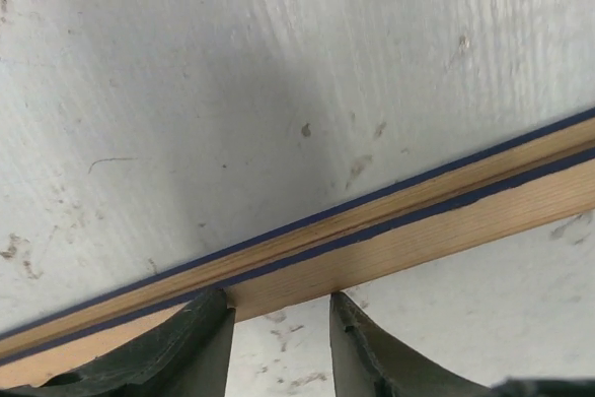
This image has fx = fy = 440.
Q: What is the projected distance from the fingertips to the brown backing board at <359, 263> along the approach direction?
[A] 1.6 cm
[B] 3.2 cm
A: [A] 1.6 cm
